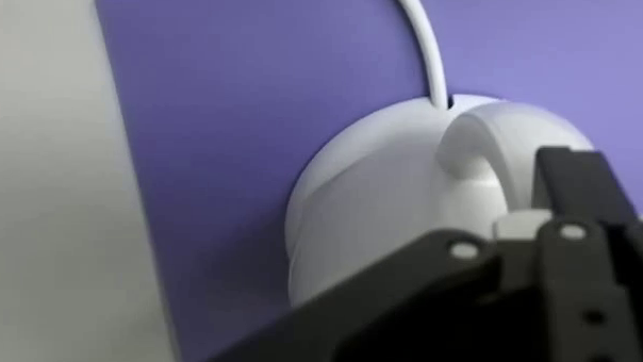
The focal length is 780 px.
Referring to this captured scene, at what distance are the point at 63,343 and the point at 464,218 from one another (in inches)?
8.99

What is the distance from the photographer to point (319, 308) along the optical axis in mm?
109

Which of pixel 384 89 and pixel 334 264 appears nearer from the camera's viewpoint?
pixel 334 264

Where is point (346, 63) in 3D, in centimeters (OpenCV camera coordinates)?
(1.0, -4.6, 30.1)

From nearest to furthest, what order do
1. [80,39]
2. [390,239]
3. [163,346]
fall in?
1. [390,239]
2. [80,39]
3. [163,346]

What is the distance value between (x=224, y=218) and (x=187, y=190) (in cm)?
2.1

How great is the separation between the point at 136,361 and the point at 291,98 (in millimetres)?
166

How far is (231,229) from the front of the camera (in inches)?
13.83

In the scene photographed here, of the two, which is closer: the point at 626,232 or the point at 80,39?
the point at 626,232

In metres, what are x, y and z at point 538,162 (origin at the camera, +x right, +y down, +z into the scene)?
(0.045, -0.004, 0.159)

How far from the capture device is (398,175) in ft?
0.902

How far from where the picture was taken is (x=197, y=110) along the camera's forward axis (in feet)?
1.027

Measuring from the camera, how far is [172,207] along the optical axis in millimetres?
342

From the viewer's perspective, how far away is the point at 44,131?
0.317 meters

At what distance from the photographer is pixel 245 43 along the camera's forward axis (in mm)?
295

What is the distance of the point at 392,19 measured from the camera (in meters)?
0.291

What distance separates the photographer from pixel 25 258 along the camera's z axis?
35.6 cm

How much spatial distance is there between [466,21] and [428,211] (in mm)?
85

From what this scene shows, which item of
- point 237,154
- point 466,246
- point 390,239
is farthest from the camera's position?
point 237,154

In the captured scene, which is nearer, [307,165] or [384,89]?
[384,89]

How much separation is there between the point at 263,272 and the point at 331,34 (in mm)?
125

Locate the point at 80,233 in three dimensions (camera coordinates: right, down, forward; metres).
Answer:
(-0.100, 0.021, 0.349)

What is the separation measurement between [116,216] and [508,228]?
0.234m
